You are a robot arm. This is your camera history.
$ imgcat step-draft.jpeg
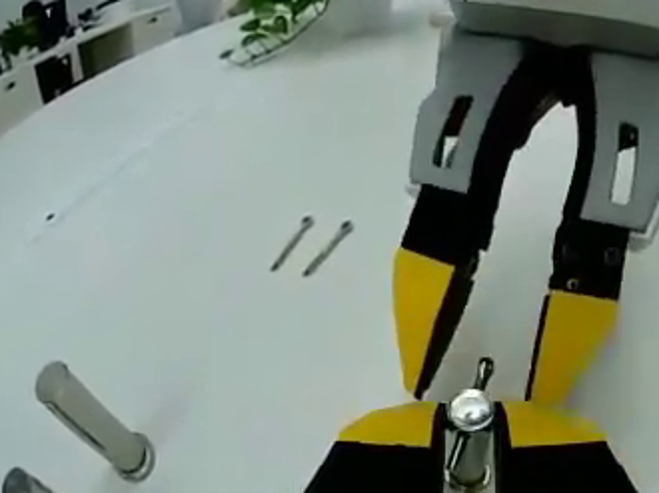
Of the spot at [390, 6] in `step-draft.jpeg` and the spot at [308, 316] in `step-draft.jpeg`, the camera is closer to the spot at [308, 316] in `step-draft.jpeg`.
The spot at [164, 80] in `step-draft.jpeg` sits 26.9 inches from the camera.
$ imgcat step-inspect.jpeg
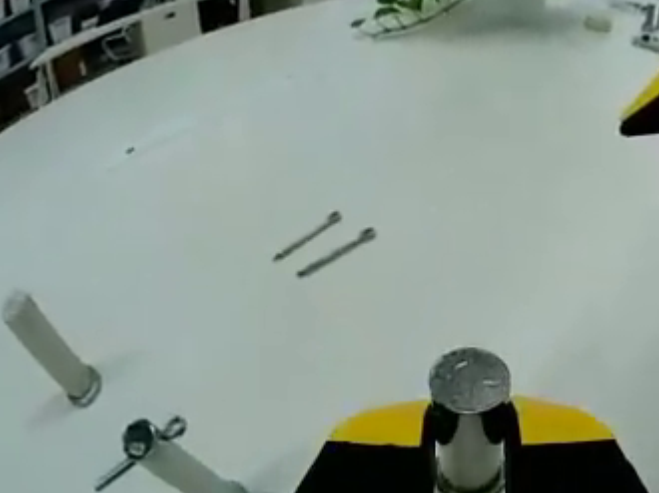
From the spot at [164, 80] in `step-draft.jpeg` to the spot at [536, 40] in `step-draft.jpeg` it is 28.1 inches.
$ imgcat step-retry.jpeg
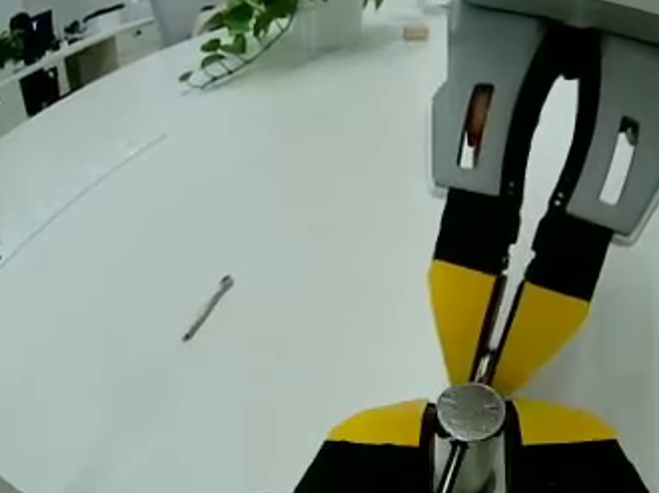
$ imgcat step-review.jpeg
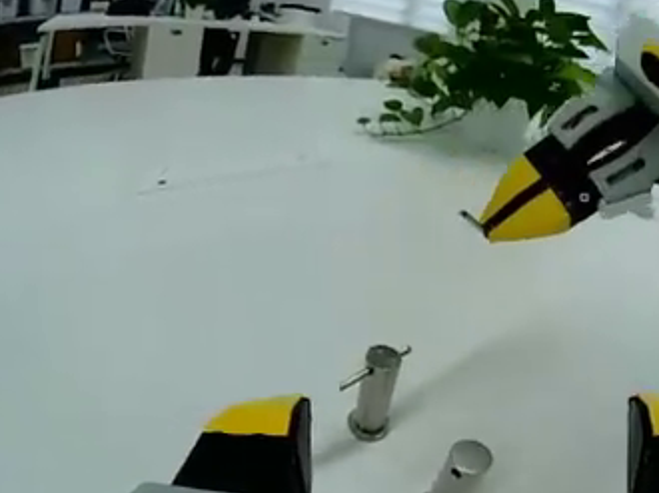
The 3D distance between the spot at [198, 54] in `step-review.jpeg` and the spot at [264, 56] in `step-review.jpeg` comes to 36.5 inches.
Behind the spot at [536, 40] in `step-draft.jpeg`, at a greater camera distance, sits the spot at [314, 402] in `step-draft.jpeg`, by 2.8 inches.
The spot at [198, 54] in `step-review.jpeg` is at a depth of 102.1 inches.
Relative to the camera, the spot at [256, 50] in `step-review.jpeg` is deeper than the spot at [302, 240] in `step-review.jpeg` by 121.1 inches.
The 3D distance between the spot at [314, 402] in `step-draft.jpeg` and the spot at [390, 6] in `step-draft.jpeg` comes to 31.2 inches.
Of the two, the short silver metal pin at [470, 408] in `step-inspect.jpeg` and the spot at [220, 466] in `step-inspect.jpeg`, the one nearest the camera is the short silver metal pin at [470, 408] in `step-inspect.jpeg`.
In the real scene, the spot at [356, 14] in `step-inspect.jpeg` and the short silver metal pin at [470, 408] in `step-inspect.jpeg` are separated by 35.8 inches, point to point.
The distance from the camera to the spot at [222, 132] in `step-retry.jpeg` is 18.3 inches.
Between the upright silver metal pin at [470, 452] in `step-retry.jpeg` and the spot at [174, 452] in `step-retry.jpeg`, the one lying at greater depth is the spot at [174, 452] in `step-retry.jpeg`.
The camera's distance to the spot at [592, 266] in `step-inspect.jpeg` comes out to 7.7 inches.
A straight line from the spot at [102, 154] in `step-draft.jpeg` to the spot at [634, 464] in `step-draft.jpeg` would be 22.1 inches long.
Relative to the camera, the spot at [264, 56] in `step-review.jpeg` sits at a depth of 133.4 inches.
